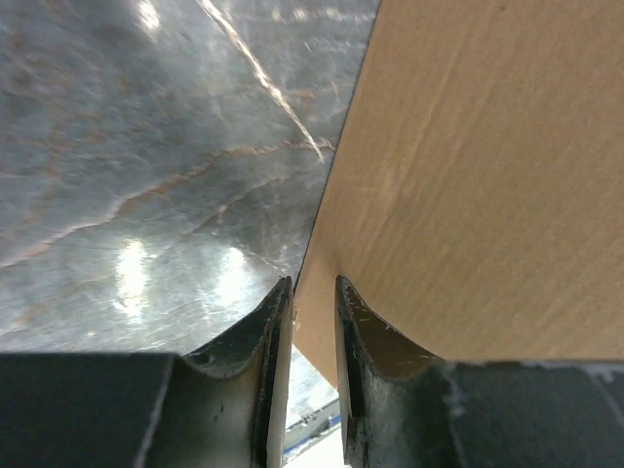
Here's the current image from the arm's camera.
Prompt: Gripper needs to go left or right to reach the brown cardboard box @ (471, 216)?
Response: Should be right.

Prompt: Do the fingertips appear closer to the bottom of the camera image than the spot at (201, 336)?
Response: No.

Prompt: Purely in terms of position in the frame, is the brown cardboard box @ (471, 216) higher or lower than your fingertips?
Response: In the frame, the brown cardboard box @ (471, 216) appears higher than the fingertips.

